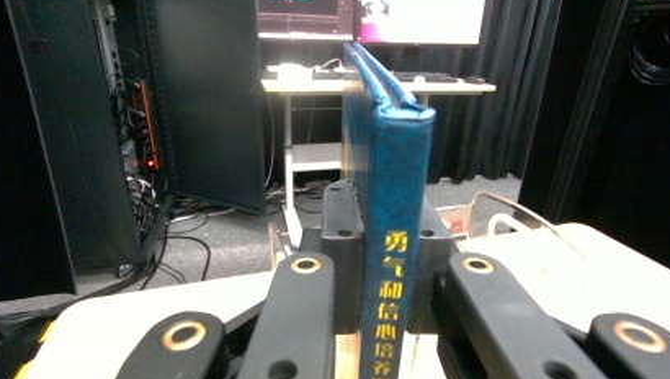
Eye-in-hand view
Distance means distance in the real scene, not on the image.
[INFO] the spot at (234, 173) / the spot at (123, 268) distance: 2 feet
